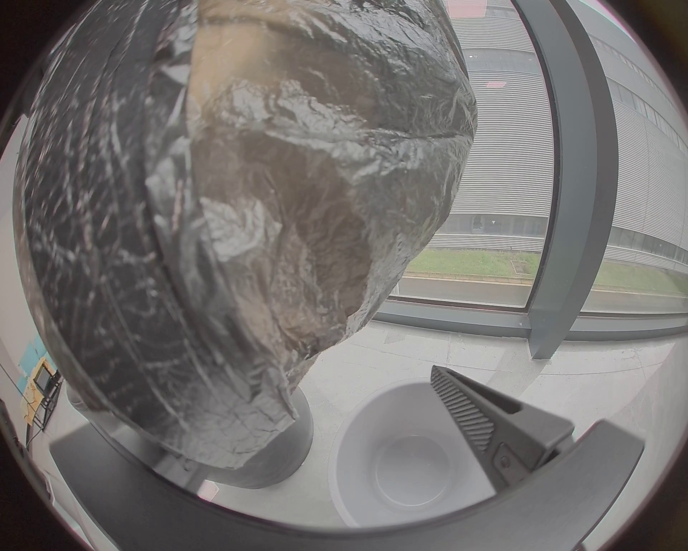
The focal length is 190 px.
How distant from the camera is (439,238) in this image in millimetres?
532
